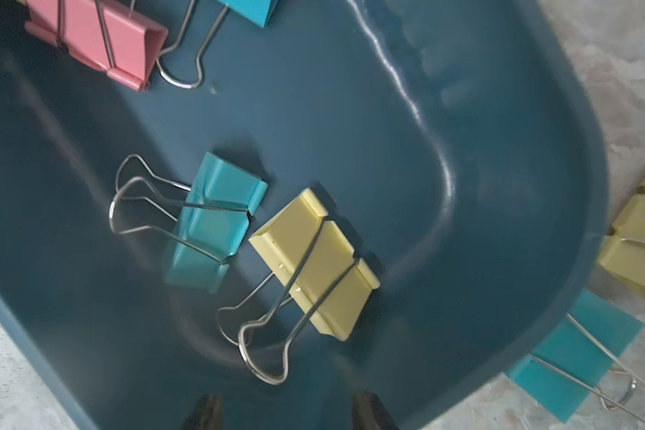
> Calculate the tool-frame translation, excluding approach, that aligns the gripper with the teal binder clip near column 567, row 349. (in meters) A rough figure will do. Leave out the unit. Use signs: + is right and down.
(0.12, 0.04)
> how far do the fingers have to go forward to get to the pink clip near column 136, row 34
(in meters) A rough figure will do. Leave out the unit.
0.09
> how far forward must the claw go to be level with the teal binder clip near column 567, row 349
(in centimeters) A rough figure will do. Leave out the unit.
6
